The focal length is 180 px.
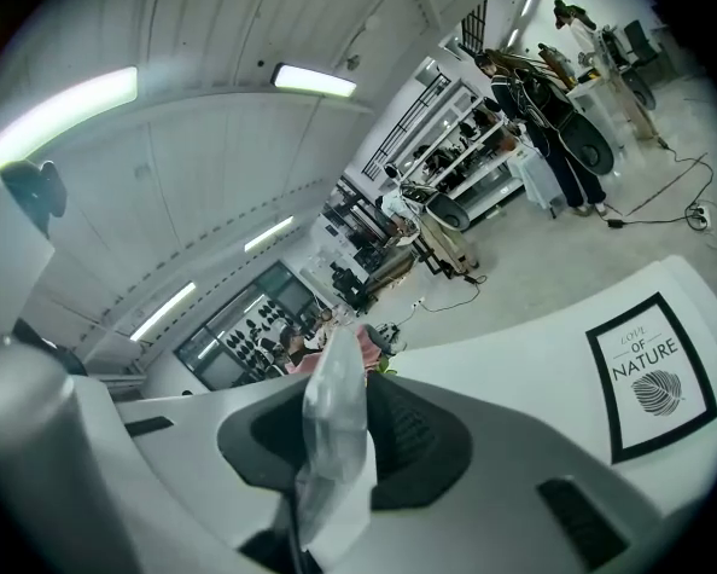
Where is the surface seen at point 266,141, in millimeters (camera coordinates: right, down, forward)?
(-1139, -1808, 1748)

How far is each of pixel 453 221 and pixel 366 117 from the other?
294.8 centimetres

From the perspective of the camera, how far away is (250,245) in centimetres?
280.7

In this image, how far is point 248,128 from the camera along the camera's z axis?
1.378 m

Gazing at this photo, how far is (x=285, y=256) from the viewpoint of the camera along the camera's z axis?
4.661 m

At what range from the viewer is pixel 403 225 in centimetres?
211.0

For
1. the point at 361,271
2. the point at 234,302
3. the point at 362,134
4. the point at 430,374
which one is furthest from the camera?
the point at 361,271

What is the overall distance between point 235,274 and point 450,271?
453.6 cm

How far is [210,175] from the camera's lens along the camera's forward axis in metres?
1.481

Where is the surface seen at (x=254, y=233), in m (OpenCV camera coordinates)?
(-2.133, -1.086, 3.325)

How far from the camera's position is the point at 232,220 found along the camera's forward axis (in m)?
2.438

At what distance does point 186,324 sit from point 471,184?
6.057 m

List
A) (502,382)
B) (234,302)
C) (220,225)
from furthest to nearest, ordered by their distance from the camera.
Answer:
(234,302), (220,225), (502,382)

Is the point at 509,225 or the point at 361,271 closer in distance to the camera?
the point at 509,225

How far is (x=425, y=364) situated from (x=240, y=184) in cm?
285.0

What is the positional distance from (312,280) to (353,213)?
2.253m

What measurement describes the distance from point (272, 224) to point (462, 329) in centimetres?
392.3

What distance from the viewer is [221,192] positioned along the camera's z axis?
5.989 feet

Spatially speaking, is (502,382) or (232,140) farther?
(232,140)

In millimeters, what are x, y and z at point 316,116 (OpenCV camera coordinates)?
(-573, -2420, 1973)

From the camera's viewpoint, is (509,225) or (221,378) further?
(221,378)

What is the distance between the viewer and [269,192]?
2715 mm

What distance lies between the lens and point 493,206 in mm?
2444
